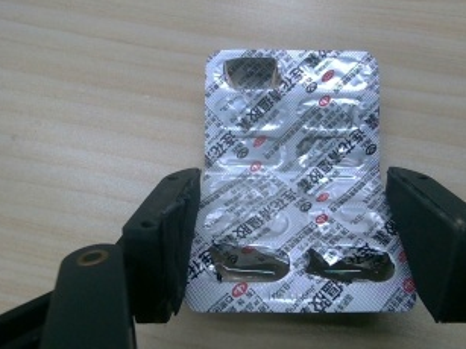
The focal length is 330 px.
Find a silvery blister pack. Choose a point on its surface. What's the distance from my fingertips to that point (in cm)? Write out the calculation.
Where the fingertips would meet: pixel (288, 186), depth ≈ 11.2 cm
Silvery blister pack: pixel (296, 251), depth ≈ 8.0 cm
Forward = object depth - fingertip depth = 8.0 - 11.2 = -3.2 cm
Right of the fingertips ≈ 0.0 cm
Down from the fingertips ≈ 1.4 cm
Distance = √(forward² + right² + down²) = √((-3.2)² + 0.0² + 1.4²) = 3.5 cm
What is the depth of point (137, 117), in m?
0.123
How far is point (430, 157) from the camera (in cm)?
11.9
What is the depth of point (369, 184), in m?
0.085
